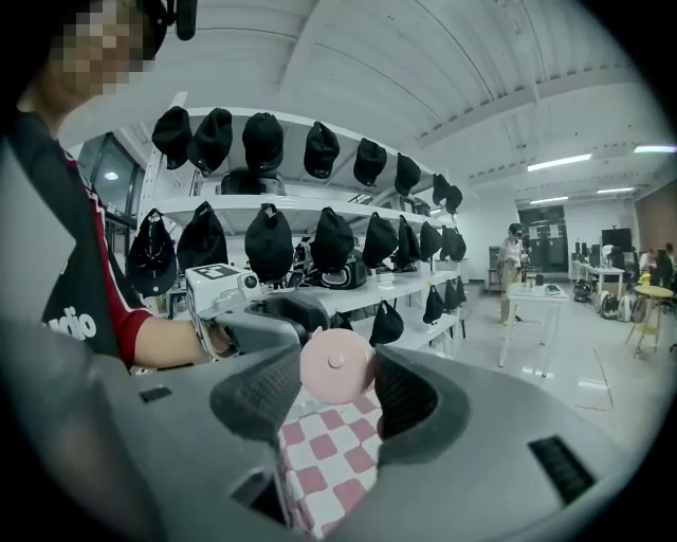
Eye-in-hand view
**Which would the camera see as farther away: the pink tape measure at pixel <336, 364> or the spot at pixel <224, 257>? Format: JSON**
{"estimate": "spot at pixel <224, 257>"}

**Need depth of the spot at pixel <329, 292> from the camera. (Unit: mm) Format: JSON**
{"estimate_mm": 846}

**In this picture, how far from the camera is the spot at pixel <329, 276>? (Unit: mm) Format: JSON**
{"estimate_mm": 931}

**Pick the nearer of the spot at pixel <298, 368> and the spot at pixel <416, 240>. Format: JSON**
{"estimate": "spot at pixel <298, 368>"}

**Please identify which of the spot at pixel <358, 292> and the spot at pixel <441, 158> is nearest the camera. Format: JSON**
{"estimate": "spot at pixel <358, 292>"}

